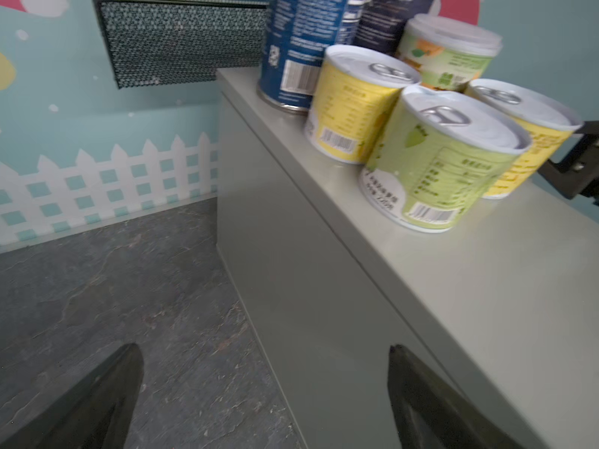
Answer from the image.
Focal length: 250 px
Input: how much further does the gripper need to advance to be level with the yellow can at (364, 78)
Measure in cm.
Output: 13.1 centimeters
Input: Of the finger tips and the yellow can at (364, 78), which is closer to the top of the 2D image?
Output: the yellow can at (364, 78)
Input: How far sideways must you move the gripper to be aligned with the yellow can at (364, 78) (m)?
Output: right by 0.071 meters
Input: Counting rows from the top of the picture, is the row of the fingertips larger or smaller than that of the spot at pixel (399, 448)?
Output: smaller
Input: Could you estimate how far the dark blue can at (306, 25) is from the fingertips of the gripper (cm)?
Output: 23.0 centimeters
